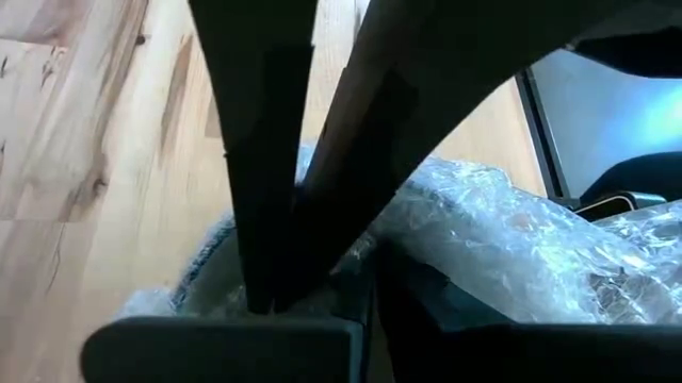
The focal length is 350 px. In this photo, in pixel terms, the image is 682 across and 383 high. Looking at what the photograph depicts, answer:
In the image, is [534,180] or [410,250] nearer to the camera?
[410,250]

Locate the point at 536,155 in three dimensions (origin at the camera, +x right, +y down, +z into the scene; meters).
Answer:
(0.136, -0.027, 0.243)

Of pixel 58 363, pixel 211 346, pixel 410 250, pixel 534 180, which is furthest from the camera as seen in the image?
pixel 534 180

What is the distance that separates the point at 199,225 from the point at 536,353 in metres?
0.177

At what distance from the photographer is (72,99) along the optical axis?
199 millimetres

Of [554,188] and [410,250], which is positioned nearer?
[410,250]

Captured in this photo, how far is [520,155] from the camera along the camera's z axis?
0.787 feet

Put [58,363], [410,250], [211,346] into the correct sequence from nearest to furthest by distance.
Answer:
[211,346]
[410,250]
[58,363]

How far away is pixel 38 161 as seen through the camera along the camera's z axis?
0.181 meters

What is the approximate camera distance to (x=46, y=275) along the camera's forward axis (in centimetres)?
16.1

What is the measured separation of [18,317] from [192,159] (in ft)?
0.345

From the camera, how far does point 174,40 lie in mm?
229

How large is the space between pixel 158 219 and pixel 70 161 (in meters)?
0.059

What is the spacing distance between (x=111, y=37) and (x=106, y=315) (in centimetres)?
17.5

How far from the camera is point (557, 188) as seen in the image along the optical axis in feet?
0.769

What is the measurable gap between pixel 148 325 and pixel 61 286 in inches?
6.65

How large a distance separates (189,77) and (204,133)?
0.044m

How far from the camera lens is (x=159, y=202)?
0.184m

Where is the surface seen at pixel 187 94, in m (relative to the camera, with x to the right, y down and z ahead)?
(-0.098, -0.063, 0.214)

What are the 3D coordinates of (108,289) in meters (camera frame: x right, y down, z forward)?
(-0.113, 0.046, 0.163)

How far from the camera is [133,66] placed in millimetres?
216

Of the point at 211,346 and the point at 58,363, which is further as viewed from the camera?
the point at 58,363

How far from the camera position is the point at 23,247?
6.46 inches
